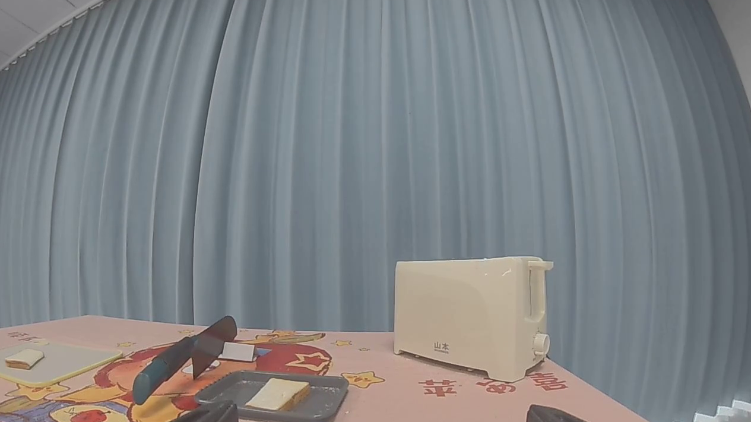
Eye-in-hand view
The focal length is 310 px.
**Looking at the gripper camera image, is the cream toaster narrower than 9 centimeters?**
No.

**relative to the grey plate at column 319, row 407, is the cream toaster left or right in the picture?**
Right.

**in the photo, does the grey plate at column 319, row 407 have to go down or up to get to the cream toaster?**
Up.

